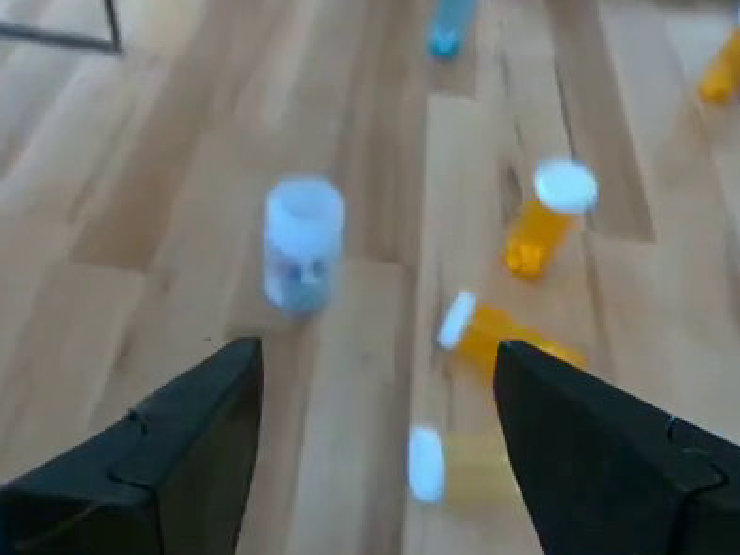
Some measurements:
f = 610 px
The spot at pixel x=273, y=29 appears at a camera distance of 41.6 centimetres.
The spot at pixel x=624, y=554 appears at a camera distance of 7.1 centimetres.
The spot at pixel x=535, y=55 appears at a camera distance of 43.6 centimetres.
